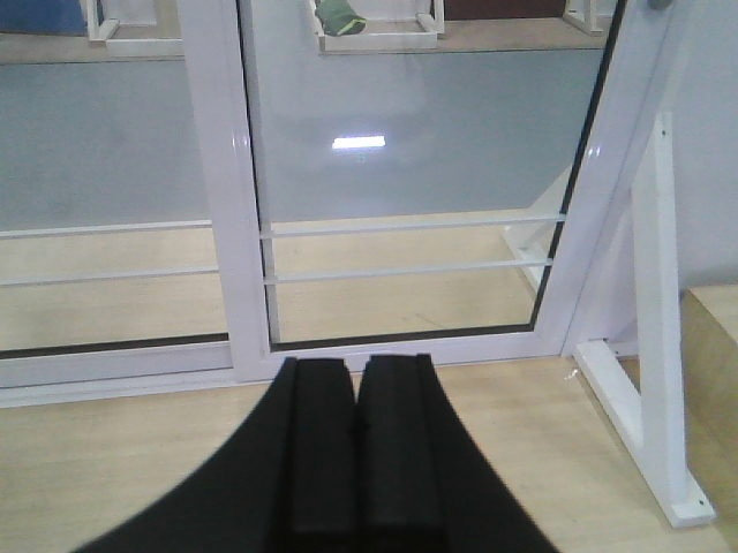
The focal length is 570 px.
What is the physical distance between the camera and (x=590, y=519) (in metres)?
0.990

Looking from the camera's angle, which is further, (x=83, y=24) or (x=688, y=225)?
(x=688, y=225)

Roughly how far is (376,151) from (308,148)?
0.114 meters

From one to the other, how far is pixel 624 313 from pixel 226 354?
856 millimetres

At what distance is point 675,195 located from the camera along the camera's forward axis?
106.6 centimetres

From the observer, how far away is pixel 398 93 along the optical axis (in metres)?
0.900

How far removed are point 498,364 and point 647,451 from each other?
0.327 meters

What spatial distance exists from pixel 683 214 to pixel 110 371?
3.860ft

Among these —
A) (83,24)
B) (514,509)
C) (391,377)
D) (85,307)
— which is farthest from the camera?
(85,307)

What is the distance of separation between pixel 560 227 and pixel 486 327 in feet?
0.930

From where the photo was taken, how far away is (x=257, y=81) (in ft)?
2.814

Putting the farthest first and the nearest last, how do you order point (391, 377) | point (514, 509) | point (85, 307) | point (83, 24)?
point (85, 307) > point (83, 24) > point (391, 377) > point (514, 509)

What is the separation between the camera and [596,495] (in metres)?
1.025

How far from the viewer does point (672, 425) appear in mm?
988

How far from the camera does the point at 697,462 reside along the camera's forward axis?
3.570ft

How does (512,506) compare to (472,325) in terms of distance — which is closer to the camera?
(512,506)

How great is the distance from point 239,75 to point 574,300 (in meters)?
0.808

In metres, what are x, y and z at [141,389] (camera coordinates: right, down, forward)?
(-0.444, 0.279, 1.179)

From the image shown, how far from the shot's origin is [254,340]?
44.94 inches

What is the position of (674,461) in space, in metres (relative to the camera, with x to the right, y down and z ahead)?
(0.541, 0.355, 0.989)

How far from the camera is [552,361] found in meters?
1.281

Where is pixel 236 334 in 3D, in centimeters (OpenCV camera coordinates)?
(-23.8, 15.9, 112.7)

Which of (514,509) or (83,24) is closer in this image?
(514,509)
